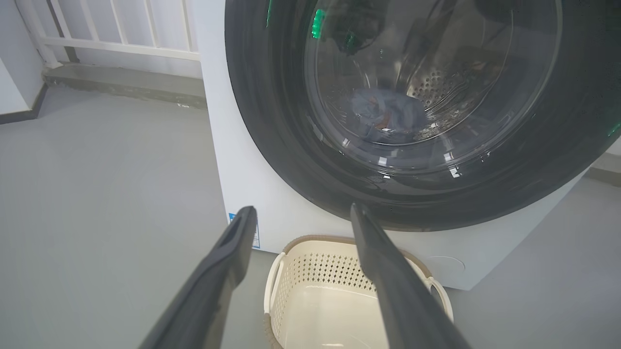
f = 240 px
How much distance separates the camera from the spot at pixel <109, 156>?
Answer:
0.765 m
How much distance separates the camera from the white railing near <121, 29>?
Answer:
0.943 m
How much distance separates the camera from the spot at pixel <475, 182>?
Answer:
0.324 m
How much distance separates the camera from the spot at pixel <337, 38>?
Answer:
0.303 m
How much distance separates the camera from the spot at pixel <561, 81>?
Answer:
0.246 m
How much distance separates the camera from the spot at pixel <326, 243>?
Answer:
0.465 m
